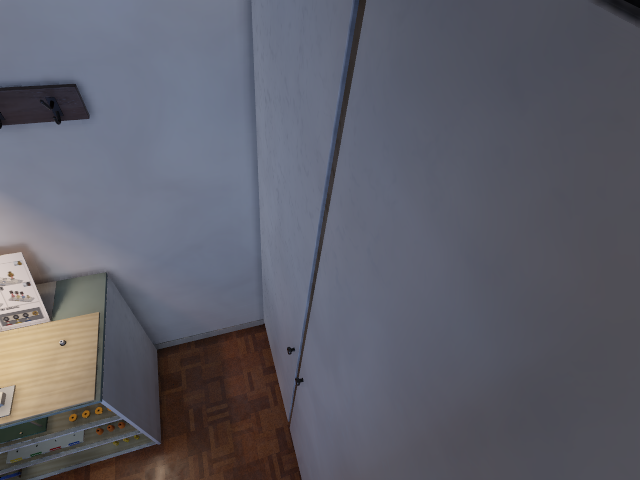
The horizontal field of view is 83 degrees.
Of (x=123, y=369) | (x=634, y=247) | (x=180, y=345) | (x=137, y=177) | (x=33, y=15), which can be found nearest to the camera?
(x=634, y=247)

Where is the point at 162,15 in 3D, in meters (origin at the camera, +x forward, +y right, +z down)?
(0.922, -0.404, -0.575)

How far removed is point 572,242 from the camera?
205 mm

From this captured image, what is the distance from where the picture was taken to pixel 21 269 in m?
1.32

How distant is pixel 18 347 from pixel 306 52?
4.935 ft

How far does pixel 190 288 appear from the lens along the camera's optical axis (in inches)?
74.41

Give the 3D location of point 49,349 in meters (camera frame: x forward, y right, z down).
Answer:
(1.345, -1.010, 0.409)

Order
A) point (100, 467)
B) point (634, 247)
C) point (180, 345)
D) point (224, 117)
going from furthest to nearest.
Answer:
point (180, 345), point (100, 467), point (224, 117), point (634, 247)

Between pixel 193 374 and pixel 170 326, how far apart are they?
0.34m

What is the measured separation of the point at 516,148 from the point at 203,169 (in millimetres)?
1249

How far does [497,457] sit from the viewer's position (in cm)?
30.4

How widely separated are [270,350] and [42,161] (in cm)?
166.1

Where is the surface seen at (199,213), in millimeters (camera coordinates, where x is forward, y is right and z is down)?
(1495, -501, -110)

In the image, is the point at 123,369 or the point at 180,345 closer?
the point at 123,369

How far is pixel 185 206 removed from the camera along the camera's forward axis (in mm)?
1443

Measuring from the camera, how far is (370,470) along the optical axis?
0.66m

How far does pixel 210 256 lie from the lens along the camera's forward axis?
68.32 inches

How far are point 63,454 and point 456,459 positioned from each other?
1.97m

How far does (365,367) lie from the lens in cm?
58.8

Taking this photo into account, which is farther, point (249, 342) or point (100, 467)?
point (249, 342)

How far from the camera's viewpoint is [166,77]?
3.418 feet

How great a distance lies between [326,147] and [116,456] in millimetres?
2161

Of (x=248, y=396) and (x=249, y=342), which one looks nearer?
(x=248, y=396)
